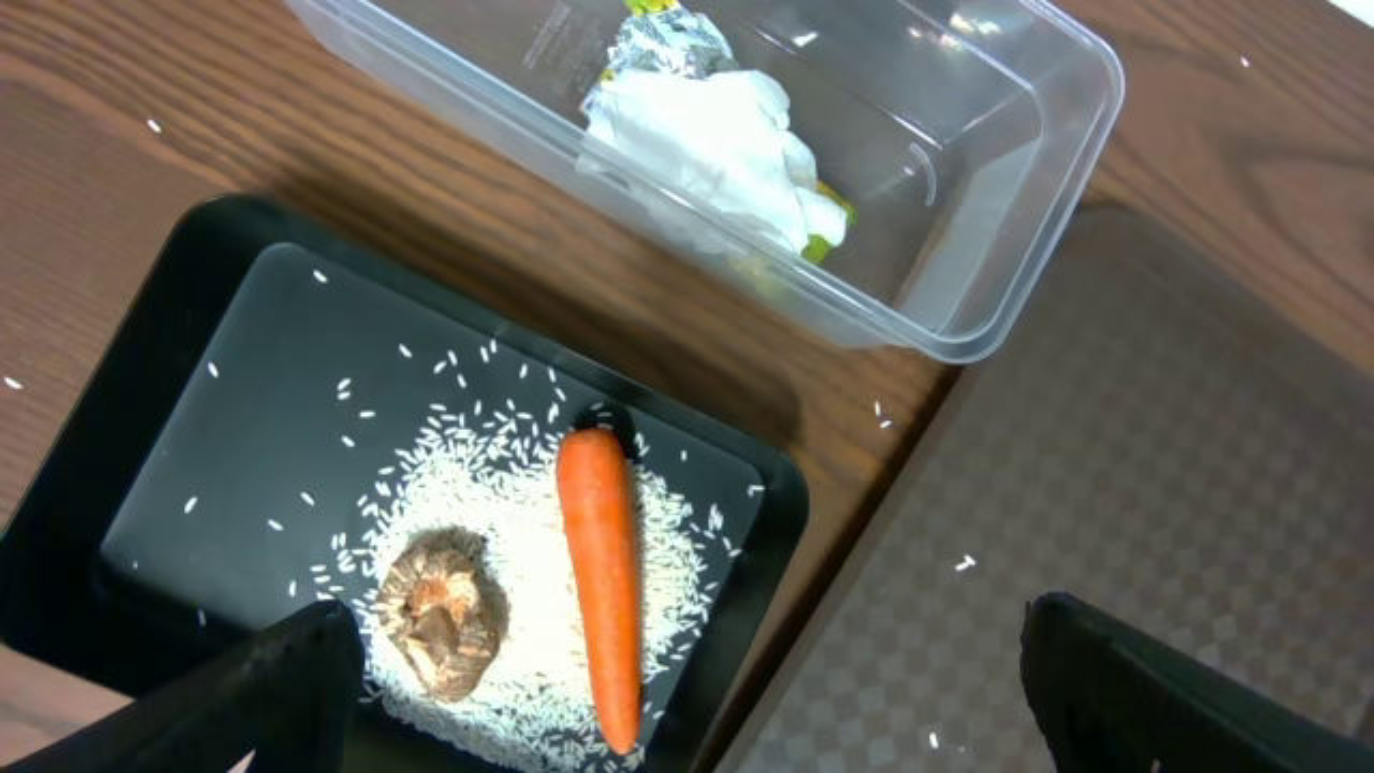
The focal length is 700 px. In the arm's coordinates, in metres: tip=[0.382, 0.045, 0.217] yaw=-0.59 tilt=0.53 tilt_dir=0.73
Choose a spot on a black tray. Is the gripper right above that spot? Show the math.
Black tray: pixel (179, 432)
Spot straight below the gripper: (618, 494)
Offset right in the image ~ -0.186 m
Offset up in the image ~ 0.023 m
Image right, in the arm's axes = (cos(yaw), sin(yaw)) = (cos(-0.59), sin(-0.59)) = (0.831, -0.556)
Image up, in the arm's axes = (-sin(yaw), cos(yaw)) = (0.556, 0.831)
Move = offset right * image right + offset up * image up = -0.186 * (0.831, -0.556) + 0.023 * (0.556, 0.831) = (-0.142, 0.123) m
New position = tip + move = (0.382, 0.045) + (-0.142, 0.123) = (0.240, 0.168) m
Length of the move = sqrt((-0.142)**2 + 0.123**2) = 0.188 m
Lined up (within 0.02 m)? 0.188 >= 0.02, so no
